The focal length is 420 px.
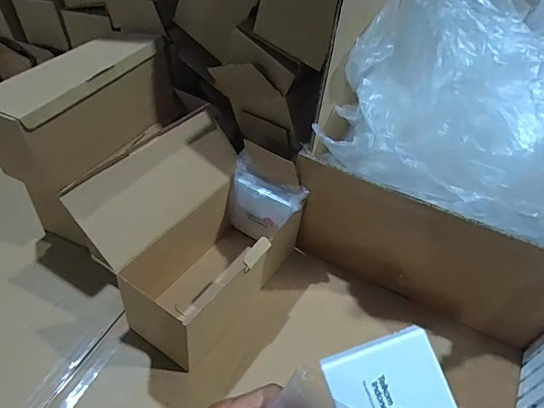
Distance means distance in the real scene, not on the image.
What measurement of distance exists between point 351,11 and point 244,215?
0.875 feet

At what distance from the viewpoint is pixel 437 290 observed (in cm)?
48.9

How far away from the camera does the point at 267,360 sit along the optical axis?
1.469 ft

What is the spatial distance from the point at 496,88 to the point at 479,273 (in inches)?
7.35

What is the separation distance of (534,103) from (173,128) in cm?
36.2

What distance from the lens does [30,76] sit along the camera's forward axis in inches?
18.53

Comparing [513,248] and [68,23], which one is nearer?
[513,248]

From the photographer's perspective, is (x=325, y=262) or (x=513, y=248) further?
(x=325, y=262)

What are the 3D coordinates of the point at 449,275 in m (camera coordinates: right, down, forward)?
(0.195, 0.079, 0.468)

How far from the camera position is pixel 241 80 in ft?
1.73

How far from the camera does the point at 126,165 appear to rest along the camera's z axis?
0.42 meters

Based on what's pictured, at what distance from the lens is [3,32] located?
0.66m

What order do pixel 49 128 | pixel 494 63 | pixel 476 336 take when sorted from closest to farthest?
pixel 494 63
pixel 49 128
pixel 476 336

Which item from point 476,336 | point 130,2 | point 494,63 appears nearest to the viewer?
point 494,63

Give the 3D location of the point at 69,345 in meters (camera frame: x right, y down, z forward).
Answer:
(-0.215, 0.150, 0.432)

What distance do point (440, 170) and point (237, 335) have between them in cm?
28.0

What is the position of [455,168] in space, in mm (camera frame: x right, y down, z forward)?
(188, -36, 436)

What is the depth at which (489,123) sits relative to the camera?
16.46 inches

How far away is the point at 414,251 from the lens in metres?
0.47

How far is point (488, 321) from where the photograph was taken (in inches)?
18.65

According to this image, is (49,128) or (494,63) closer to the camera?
(494,63)

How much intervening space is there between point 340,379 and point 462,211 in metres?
0.20

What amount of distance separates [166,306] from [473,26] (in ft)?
1.43
